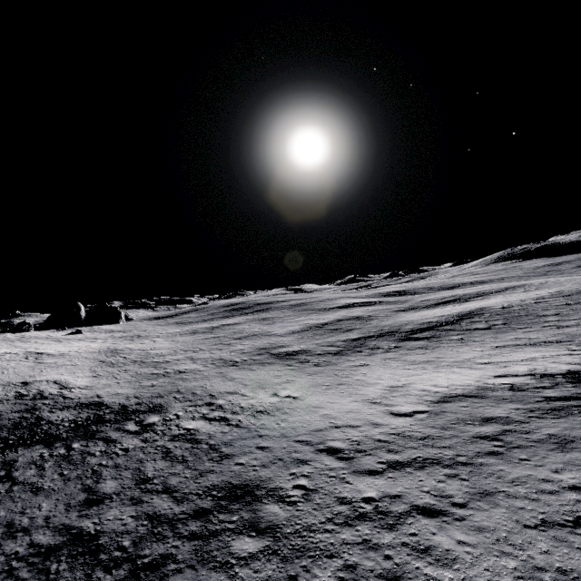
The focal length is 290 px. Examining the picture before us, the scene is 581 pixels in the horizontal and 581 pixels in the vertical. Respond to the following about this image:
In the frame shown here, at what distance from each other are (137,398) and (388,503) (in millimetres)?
21123

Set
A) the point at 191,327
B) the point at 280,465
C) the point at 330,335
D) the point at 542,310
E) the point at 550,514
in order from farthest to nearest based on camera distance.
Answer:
1. the point at 191,327
2. the point at 330,335
3. the point at 542,310
4. the point at 280,465
5. the point at 550,514

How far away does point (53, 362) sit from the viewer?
35000 millimetres

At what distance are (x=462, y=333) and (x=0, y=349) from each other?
6116 centimetres

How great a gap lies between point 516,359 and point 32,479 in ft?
97.8

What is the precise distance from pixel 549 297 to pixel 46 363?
61.3 m

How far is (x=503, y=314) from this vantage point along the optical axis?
3219 centimetres

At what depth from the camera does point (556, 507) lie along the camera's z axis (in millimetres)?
8438

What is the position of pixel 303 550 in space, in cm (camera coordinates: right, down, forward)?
(38, 760, 849)

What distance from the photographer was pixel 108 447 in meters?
16.6

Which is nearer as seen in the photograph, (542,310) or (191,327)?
(542,310)

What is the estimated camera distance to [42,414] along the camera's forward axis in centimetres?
2164

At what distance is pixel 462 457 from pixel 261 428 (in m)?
9.82

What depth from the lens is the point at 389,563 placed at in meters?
7.67

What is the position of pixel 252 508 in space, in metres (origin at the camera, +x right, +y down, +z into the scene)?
(-1.36, 7.90, 10.52)

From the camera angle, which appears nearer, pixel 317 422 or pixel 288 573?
pixel 288 573

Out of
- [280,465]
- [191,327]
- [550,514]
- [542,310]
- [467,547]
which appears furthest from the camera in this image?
[191,327]

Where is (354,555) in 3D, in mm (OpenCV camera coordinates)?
(1778, 7352, 8070)

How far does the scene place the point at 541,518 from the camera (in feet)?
26.7

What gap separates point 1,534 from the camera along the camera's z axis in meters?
11.2

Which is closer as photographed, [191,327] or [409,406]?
[409,406]

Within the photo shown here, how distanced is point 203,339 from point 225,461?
38.4 m

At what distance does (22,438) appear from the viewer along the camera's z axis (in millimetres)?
18656
